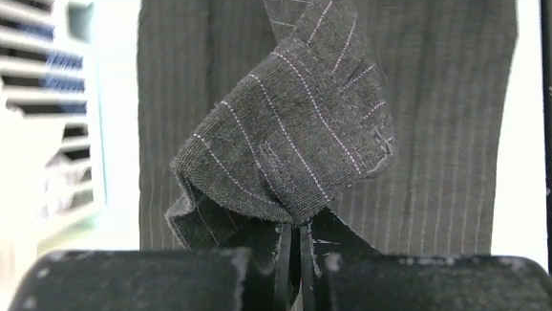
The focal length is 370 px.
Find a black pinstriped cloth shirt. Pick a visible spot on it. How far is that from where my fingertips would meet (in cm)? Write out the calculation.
Where the fingertips would meet: at (297, 182), depth ≈ 14.9 cm
Black pinstriped cloth shirt: at (327, 49), depth ≈ 11.4 cm
Ahead = object depth - fingertip depth = 11.4 - 14.9 = -3.5 cm
Right of the fingertips ≈ 0.9 cm
Down from the fingertips ≈ -4.5 cm
Straight-line distance = √(ahead² + right² + down²) = √((-3.5)² + 0.9² + (-4.5)²) = 5.8 cm
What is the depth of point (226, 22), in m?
0.36
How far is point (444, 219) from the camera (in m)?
0.34
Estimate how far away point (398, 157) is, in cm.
33.9
